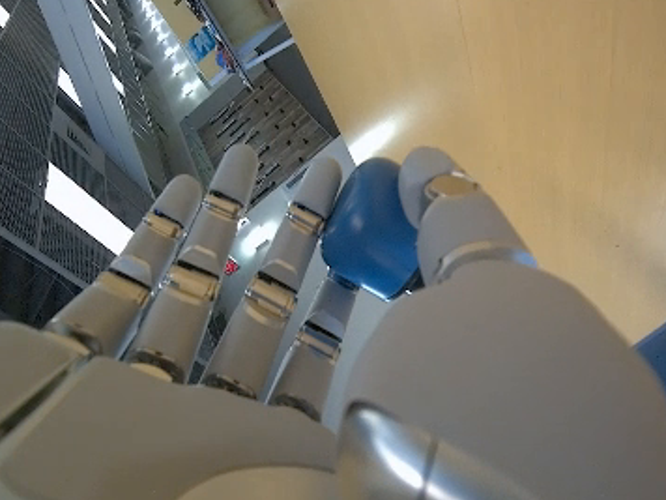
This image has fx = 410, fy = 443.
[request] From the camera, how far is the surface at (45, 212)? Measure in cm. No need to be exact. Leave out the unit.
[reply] 286
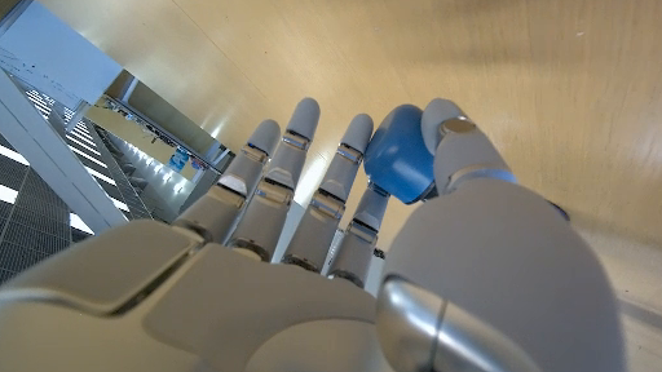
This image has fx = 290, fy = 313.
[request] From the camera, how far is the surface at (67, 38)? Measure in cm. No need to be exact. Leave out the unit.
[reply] 367
